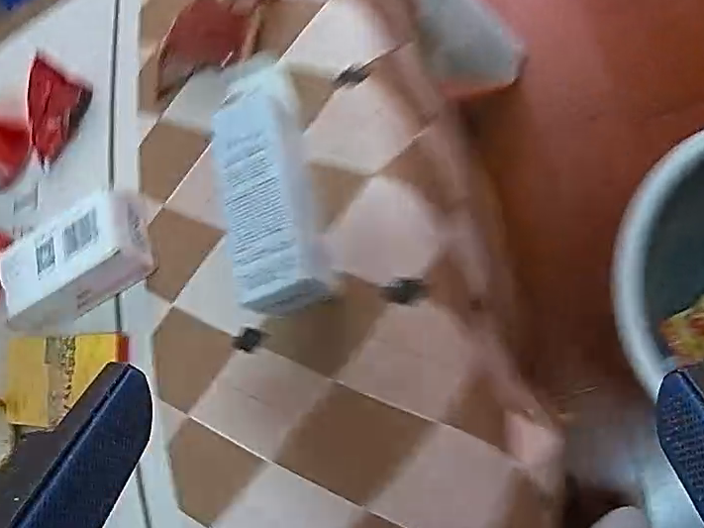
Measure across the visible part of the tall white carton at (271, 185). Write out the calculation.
Real size ≈ 4.2 cm
Edges: (218, 196), (308, 178)
Size in pixels = √((308 − 218)² + (196 − 178)²) = 92 px
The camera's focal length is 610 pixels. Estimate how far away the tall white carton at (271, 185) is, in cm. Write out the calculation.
Distance = focal length × real size / size in pixels = 610 × 4.2 / 92 = 27.8 cm
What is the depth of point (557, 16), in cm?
78.4
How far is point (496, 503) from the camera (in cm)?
23.2
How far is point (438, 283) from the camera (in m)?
0.267
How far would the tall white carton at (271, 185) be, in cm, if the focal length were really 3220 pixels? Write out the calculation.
Distance = focal length × real size / size in pixels = 3220 × 4.2 / 92 = 147.0 cm
